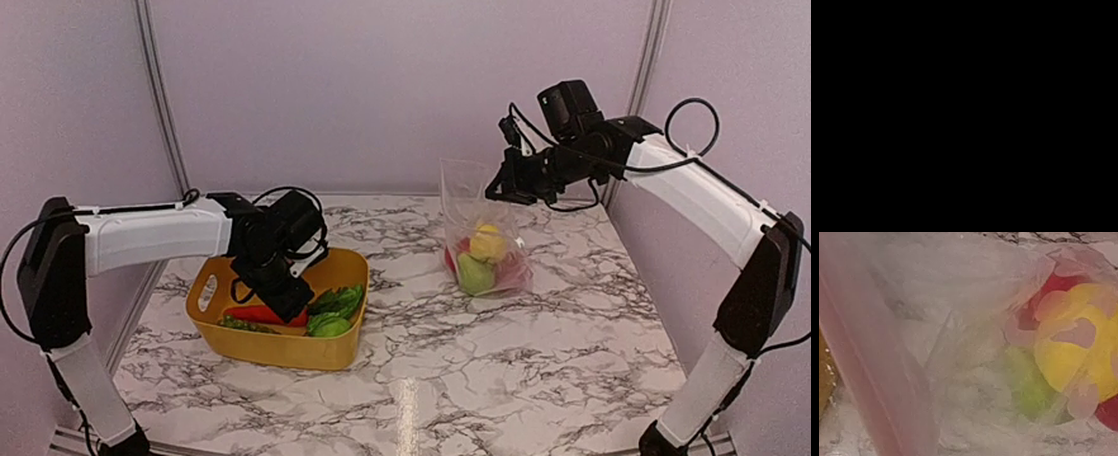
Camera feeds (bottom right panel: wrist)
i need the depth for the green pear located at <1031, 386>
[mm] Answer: 330 mm
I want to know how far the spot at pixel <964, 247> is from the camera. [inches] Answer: 14.7 in
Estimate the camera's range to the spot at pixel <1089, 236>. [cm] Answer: 34.2 cm
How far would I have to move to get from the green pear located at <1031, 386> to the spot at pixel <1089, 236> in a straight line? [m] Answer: 0.157 m
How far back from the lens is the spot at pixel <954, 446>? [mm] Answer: 338 mm
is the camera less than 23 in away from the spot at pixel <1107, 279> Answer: Yes
